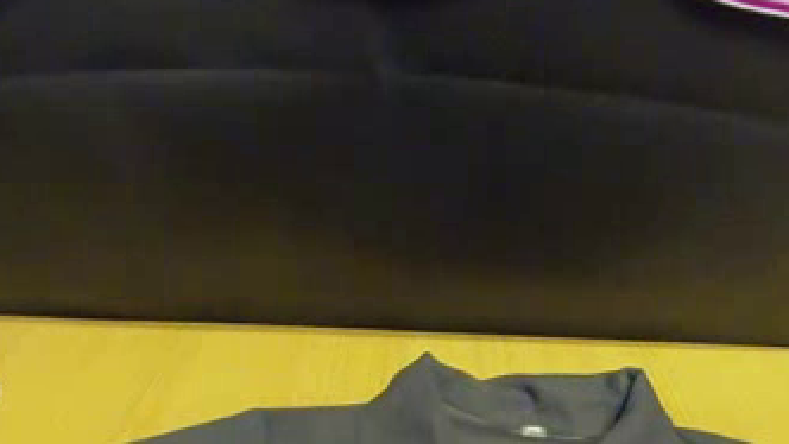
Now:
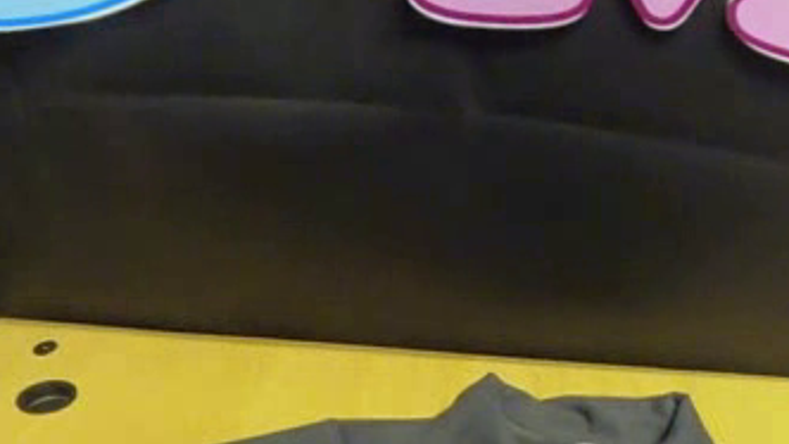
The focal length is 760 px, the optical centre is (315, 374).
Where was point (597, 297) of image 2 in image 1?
[539, 268]
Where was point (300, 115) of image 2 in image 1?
[203, 85]
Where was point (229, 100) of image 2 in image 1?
[128, 74]
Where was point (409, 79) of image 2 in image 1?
[320, 41]
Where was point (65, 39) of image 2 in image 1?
out of view
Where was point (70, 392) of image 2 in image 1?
out of view
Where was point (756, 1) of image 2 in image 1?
out of view
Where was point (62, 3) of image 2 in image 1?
out of view
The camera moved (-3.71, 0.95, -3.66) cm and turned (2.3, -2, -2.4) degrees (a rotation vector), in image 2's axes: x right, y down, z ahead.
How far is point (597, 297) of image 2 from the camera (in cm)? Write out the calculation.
In image 1: (539, 268)
Lens distortion: too large to triangulate
Depth by eye ≈ 57.8 cm
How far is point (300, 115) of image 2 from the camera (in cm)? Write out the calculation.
In image 1: (203, 85)
Lens distortion: too large to triangulate
Depth by eye ≈ 50.5 cm
